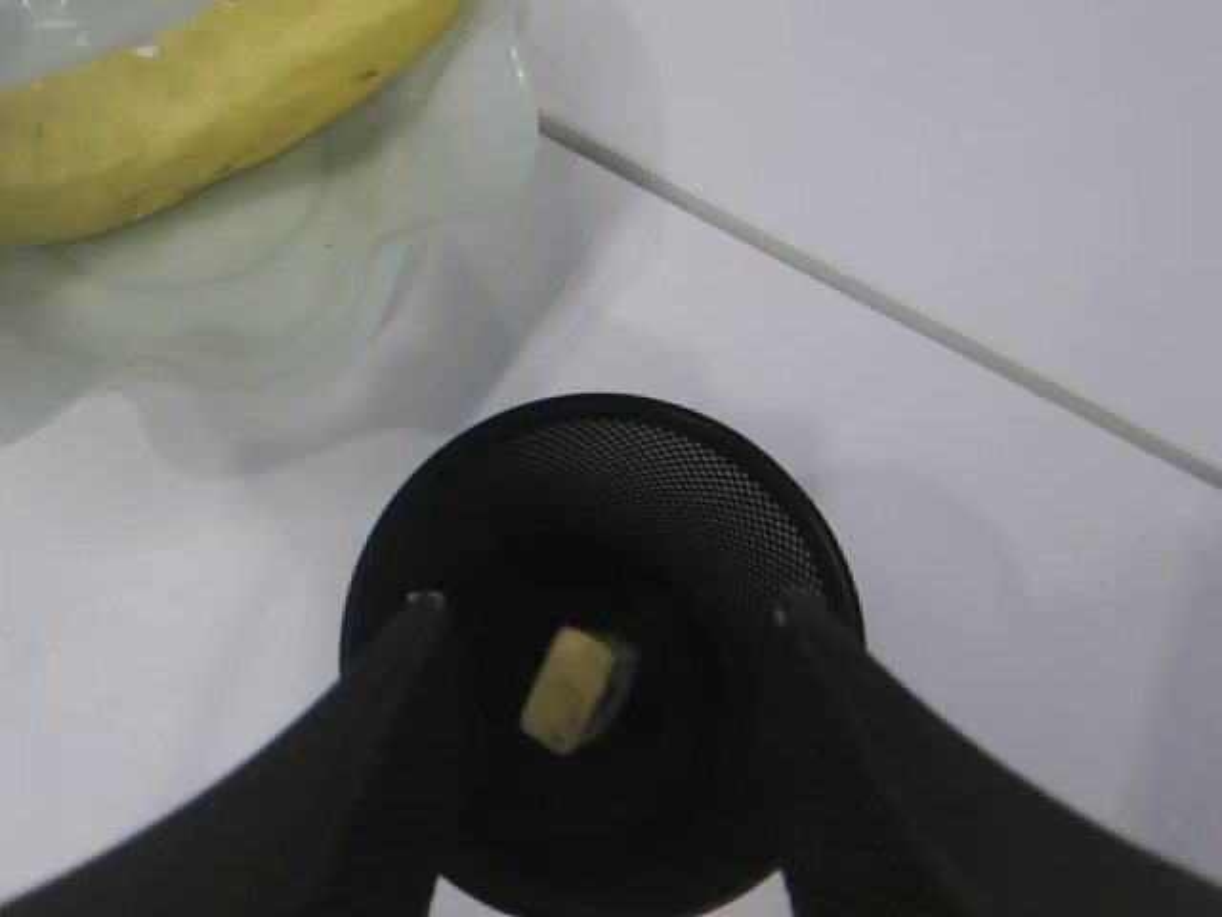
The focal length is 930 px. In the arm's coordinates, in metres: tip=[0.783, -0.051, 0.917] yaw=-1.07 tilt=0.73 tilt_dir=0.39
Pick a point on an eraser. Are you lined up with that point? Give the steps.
Eraser: pixel (569, 690)
Spot straight below the gripper: (559, 658)
Error right in the picture ≈ 0.003 m
Error up in the picture ≈ -0.007 m
Picture right, in the arm's axes = (cos(yaw), sin(yaw)) = (cos(-1.07), sin(-1.07)) = (0.480, -0.877)
Picture up, in the arm's axes = (-sin(yaw), cos(yaw)) = (0.877, 0.480)
Move = error right * picture right + error up * picture up = 0.003 * (0.480, -0.877) + (-0.007) * (0.877, 0.480) = (-0.005, -0.006) m
New position = tip + move = (0.783, -0.051) + (-0.005, -0.006) = (0.778, -0.057) m
Length of the move = sqrt((-0.005)^2 + (-0.006)^2) = 0.008 m
Lined up (within 0.02 m)? 0.008 < 0.02, so yes
